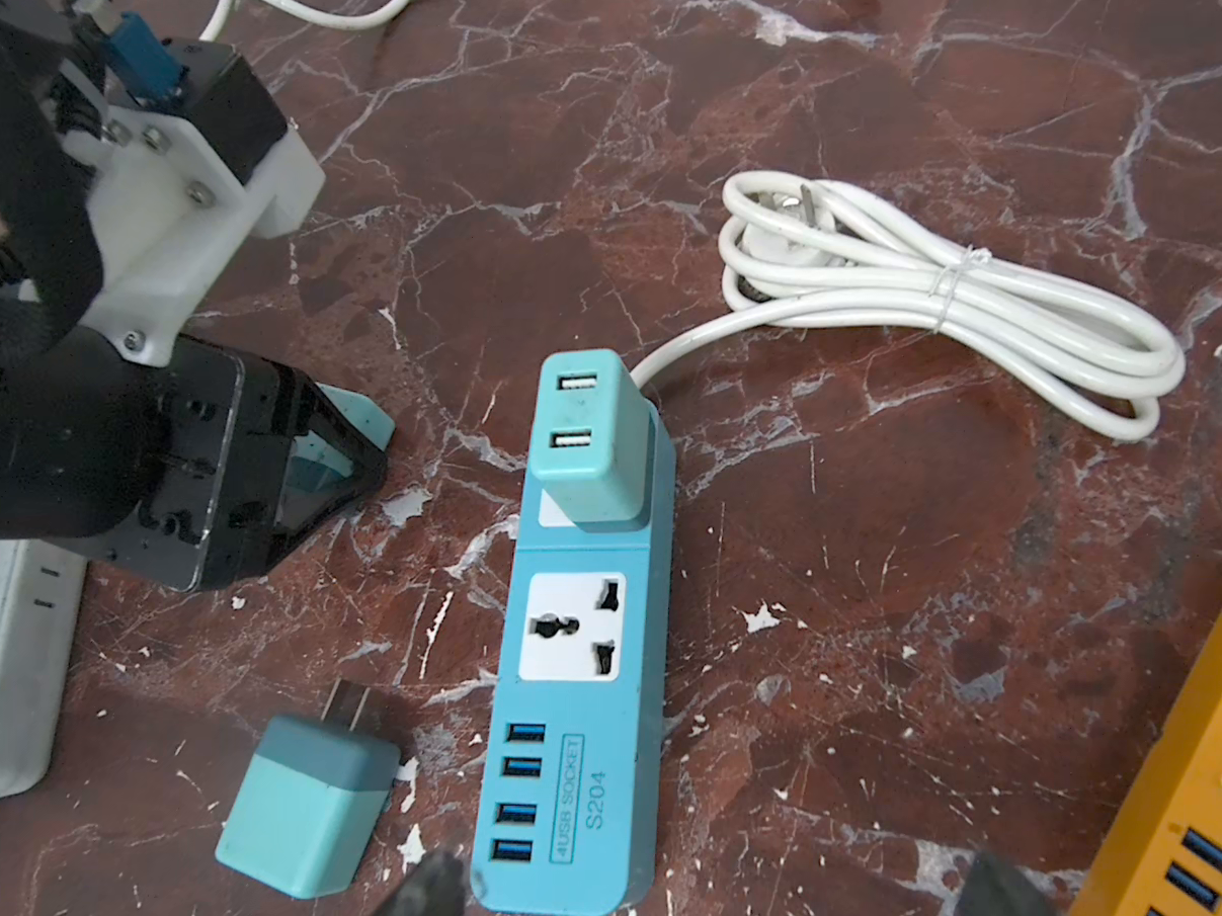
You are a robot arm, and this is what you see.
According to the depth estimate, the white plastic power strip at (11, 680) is 26 centimeters from the camera.
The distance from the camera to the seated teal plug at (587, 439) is 20 centimeters.
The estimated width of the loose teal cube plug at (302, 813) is 5 centimeters.
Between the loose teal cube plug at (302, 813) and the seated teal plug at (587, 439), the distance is 15 centimeters.
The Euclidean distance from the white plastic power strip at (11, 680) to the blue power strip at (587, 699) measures 24 centimeters.
